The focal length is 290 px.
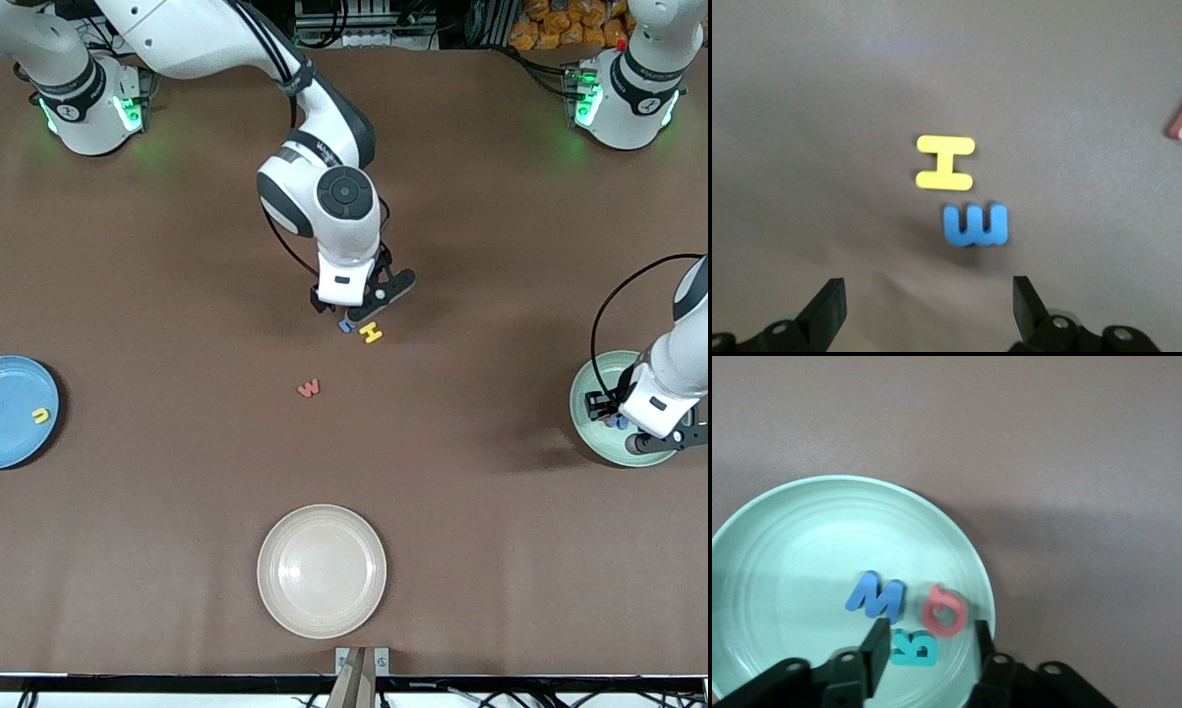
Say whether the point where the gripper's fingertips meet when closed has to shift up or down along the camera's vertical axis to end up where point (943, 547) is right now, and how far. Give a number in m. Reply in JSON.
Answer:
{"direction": "up", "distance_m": 0.054}

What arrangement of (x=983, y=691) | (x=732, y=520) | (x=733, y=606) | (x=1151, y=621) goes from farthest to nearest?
(x=1151, y=621)
(x=733, y=606)
(x=732, y=520)
(x=983, y=691)

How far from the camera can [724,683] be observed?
0.194 metres

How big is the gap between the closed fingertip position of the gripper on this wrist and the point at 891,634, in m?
0.063

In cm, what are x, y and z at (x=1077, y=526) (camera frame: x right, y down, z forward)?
(9.9, -0.7, 21.9)

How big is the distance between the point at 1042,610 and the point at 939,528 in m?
0.109

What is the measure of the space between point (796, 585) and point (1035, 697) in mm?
179

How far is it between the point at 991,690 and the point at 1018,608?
5.50 inches

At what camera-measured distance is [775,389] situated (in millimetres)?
192

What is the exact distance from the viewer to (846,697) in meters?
0.090

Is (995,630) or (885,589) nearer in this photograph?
(885,589)

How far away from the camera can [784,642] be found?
0.212 meters

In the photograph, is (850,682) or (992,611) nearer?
(850,682)

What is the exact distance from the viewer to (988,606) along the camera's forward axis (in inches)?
7.70

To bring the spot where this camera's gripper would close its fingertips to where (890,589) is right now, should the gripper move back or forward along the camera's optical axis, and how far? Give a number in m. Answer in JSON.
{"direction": "forward", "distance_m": 0.040}

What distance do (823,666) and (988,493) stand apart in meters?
0.150

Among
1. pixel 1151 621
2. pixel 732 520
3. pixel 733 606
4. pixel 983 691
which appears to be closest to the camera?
pixel 983 691

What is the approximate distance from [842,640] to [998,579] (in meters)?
0.128

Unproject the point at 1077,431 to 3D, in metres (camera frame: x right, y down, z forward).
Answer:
(0.095, -0.077, 0.209)

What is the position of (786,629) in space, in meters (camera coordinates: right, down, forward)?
(-0.122, 0.071, 0.211)

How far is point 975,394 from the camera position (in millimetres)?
201

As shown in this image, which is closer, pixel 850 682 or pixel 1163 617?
pixel 850 682

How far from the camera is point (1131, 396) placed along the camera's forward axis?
208 millimetres

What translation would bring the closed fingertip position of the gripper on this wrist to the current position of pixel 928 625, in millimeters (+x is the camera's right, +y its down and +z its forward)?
(-5, 5, 48)

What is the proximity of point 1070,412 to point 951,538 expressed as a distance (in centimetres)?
12.7

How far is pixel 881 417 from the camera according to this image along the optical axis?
0.199m

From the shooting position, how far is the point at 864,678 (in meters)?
0.108
